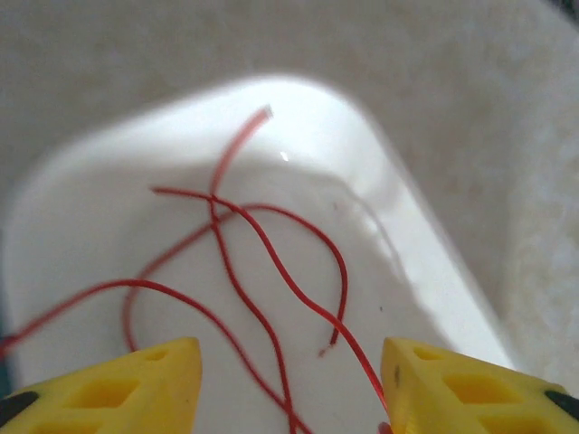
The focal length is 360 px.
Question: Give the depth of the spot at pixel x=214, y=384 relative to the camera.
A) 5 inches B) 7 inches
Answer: B

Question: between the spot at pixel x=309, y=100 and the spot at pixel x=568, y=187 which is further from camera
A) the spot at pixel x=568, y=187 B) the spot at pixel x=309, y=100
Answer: A

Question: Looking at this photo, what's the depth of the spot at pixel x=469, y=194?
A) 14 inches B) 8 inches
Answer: B

